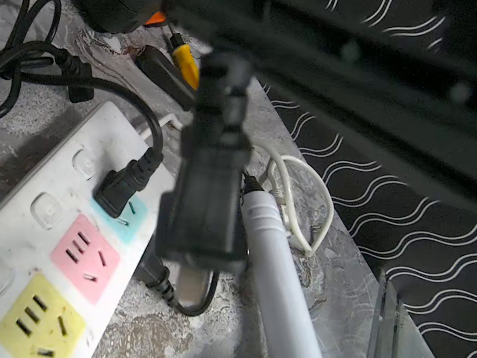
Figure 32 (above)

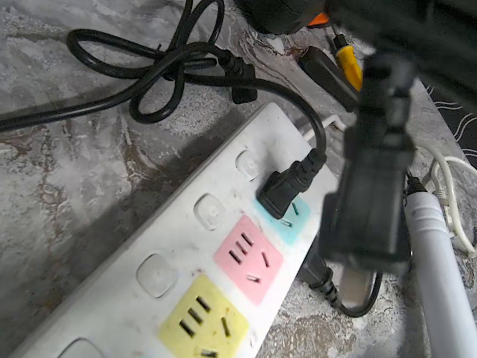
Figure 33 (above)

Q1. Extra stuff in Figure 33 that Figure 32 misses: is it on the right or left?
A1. Left

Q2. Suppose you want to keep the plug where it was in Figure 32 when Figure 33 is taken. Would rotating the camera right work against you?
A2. No

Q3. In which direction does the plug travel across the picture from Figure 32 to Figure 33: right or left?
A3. Right

